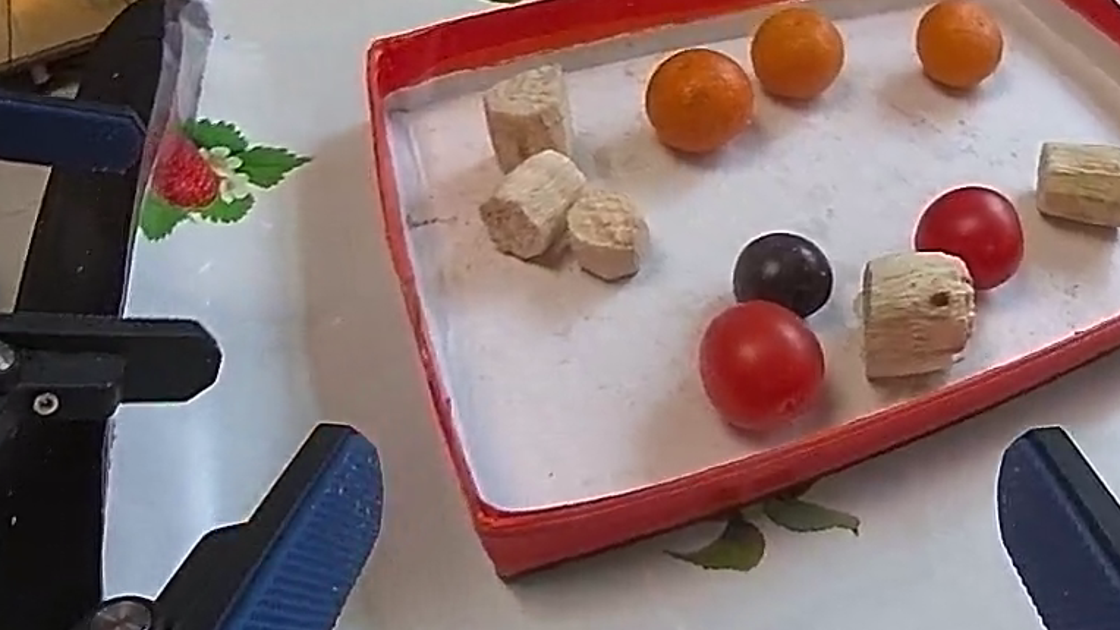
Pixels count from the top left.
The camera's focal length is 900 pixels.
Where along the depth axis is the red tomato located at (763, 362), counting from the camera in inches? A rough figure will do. 9
